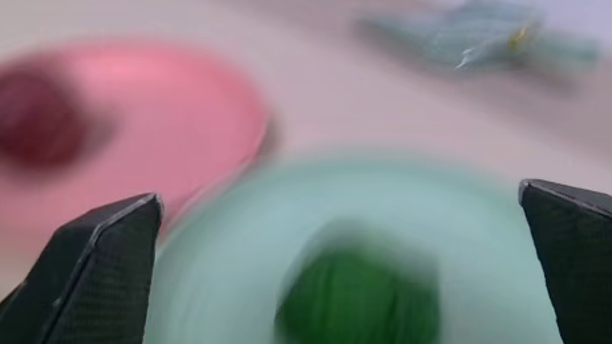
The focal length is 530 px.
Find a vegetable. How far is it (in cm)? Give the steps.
Pixel: (359, 314)
Endpoints: (288, 288), (434, 343)
Apparent span = sqrt((434 - 288)**2 + (343 - 288)**2) = 156 px
True span ~ 5.6 cm
Depth = focal length * true span / apparent span = 530 * 5.6 / 156 = 19.0 cm
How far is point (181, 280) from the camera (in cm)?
21.4
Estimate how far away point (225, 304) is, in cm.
20.8
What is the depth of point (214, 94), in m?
0.345
